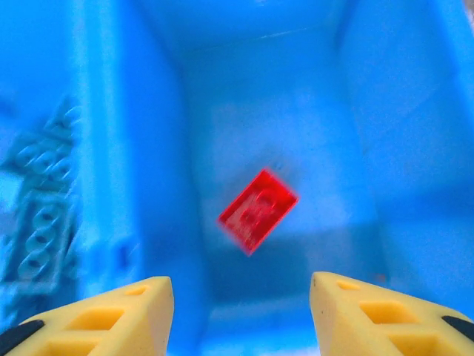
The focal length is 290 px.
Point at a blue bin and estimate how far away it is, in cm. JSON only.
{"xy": [343, 96], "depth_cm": 21.9}
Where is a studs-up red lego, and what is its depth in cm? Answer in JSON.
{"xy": [257, 211], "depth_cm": 20.4}
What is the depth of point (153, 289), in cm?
7.9
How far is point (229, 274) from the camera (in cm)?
20.6
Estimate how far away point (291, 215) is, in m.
0.209
